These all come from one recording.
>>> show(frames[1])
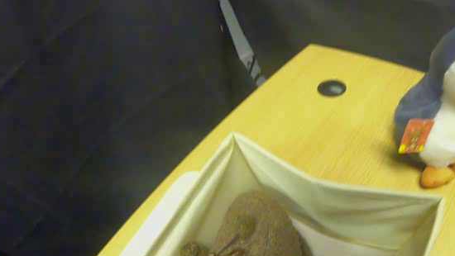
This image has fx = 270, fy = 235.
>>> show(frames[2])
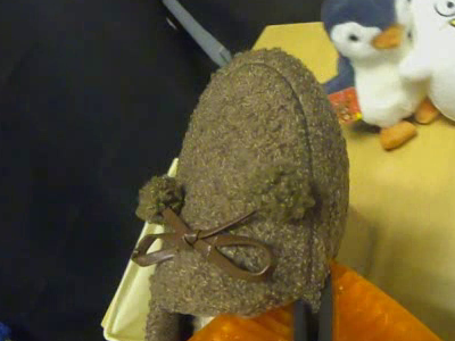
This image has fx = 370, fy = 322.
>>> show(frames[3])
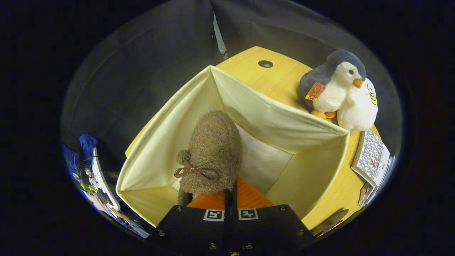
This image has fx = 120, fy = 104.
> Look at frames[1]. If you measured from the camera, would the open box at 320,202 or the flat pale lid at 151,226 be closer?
open box
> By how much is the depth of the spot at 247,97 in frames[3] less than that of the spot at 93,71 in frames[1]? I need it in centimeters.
51.9
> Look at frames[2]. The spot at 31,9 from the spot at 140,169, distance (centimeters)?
57.5
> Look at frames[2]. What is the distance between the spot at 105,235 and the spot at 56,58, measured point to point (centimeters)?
55.8
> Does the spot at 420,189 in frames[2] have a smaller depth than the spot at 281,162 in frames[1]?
No
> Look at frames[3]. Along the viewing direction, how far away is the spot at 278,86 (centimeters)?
32.1
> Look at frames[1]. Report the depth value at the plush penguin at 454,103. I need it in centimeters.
22.9
